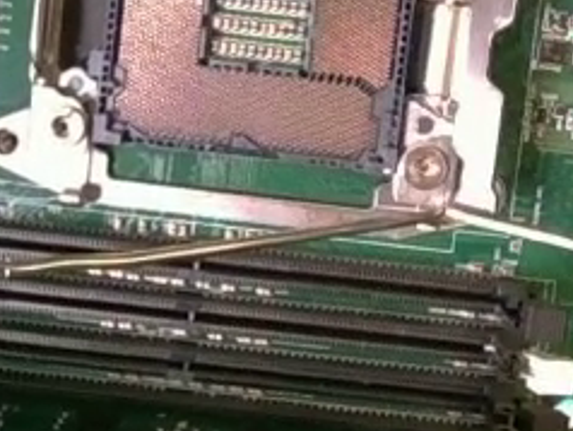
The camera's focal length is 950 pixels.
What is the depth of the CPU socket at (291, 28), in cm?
17.7
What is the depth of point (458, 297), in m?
0.187
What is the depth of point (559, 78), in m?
0.187
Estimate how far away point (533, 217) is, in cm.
18.9
